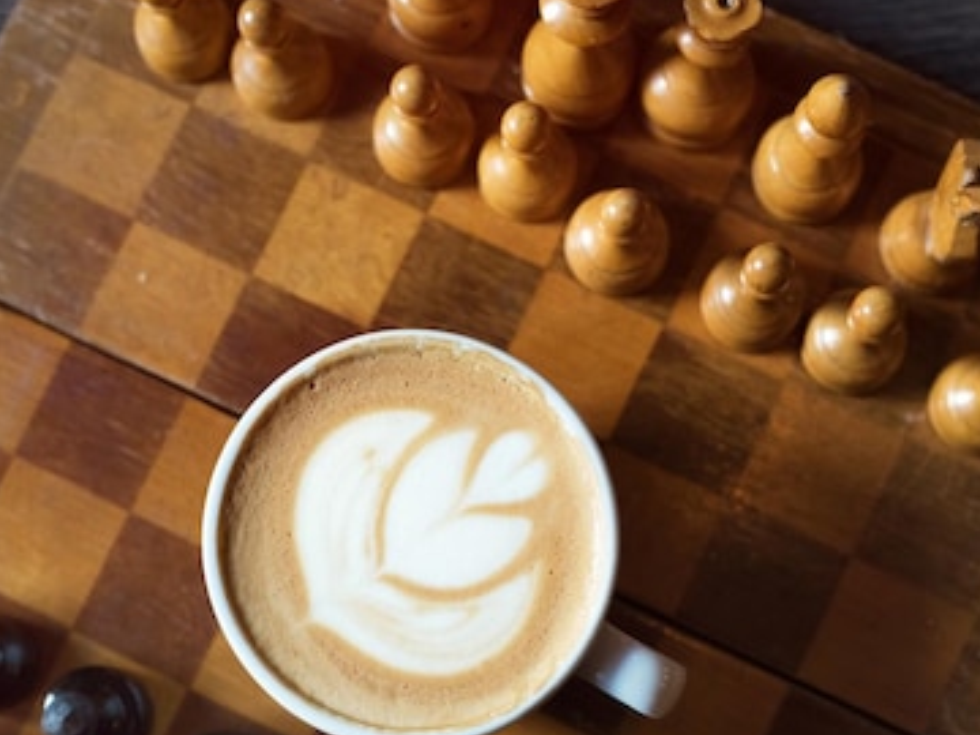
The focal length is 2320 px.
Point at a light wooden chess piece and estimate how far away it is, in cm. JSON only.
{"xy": [945, 221], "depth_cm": 53.4}
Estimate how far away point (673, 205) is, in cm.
56.3
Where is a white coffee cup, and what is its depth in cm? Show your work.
Position in the image: (420, 543)
Endpoints: (235, 428), (676, 700)
Size in the image = sqrt((676 - 235)^2 + (700 - 428)^2) = 518 px
Physical size: about 11.6 cm
Distance = focal length * physical size / size in the image = 2320 * 11.6 / 518 = 52.0 cm
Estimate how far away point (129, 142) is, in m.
0.572
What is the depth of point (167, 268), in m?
0.567
